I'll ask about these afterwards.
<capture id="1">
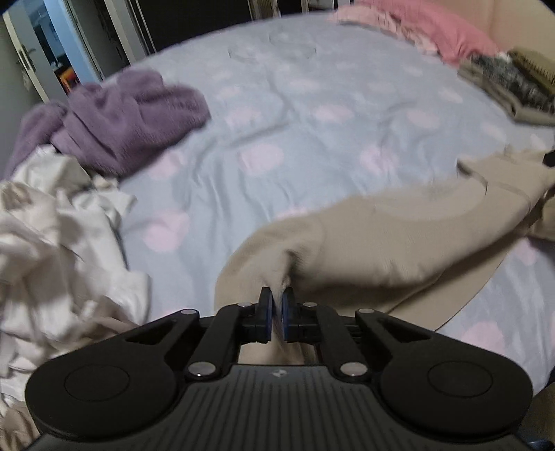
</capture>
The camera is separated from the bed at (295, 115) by 447 mm.
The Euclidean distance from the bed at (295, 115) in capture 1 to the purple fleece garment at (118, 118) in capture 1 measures 332 mm.
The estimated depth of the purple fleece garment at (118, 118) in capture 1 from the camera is 372 mm.
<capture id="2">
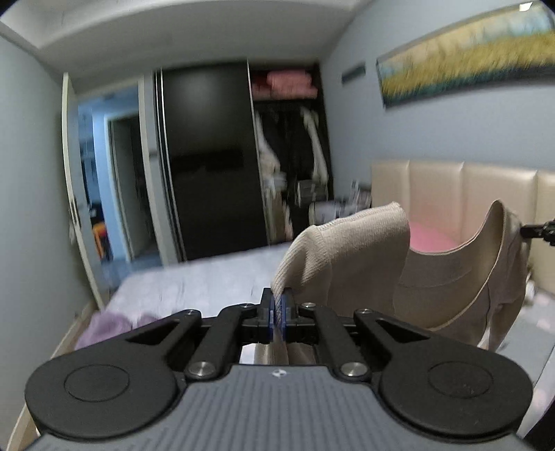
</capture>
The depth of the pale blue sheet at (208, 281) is 1386 mm.
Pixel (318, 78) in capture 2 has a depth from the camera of 2618 mm.
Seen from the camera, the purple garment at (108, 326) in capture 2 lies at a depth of 640 mm.
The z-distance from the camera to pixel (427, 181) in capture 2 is 1435 mm.
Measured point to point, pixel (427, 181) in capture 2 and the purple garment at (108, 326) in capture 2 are 1790 mm apart.
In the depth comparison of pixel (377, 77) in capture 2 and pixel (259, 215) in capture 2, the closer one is pixel (377, 77) in capture 2.
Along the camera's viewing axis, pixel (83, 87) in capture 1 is 385 mm out.
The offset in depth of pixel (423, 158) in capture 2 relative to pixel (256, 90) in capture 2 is -997 mm.
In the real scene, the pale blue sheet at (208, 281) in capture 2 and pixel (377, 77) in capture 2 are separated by 1956 mm, point to point.
